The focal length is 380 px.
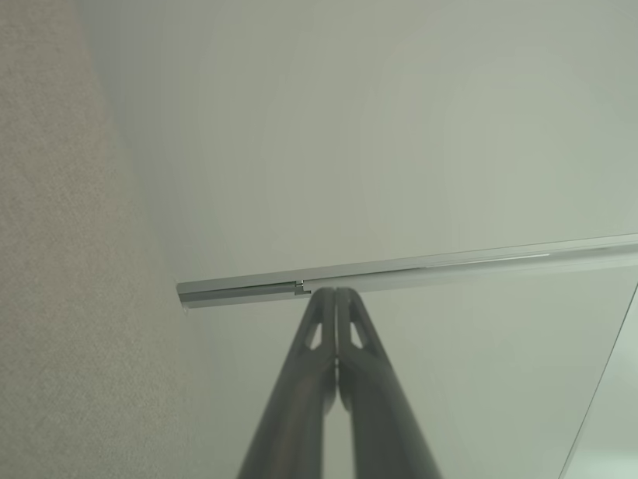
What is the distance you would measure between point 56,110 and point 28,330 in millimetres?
148

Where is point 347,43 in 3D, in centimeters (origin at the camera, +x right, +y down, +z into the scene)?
(3.5, -23.6, 47.1)

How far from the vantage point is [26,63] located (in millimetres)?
237

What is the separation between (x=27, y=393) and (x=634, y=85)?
2.276 ft

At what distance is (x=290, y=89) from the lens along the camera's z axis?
49.5 cm

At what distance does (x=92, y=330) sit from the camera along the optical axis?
0.252 meters

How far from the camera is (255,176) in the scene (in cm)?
55.4

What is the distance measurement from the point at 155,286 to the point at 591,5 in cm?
58.7

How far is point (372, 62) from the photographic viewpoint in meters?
0.480

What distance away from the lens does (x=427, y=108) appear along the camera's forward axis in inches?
19.70

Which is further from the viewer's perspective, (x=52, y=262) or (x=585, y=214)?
(x=585, y=214)

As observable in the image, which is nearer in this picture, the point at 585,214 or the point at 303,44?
the point at 303,44

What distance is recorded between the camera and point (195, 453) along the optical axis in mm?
394

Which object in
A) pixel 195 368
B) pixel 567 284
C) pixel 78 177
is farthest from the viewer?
pixel 567 284

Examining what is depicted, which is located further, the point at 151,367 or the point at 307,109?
the point at 307,109

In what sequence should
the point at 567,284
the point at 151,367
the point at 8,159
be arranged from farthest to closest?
the point at 567,284 → the point at 151,367 → the point at 8,159

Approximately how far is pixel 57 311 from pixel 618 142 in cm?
67.1

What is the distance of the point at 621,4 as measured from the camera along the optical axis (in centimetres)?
43.8

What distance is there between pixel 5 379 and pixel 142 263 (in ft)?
0.582

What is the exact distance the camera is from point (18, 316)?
194 mm

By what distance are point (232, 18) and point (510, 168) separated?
40.8cm

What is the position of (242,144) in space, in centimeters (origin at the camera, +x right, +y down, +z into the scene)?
(-10.2, -12.8, 53.1)

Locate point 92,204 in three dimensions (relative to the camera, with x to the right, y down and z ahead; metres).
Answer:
(-0.163, -0.025, 0.283)
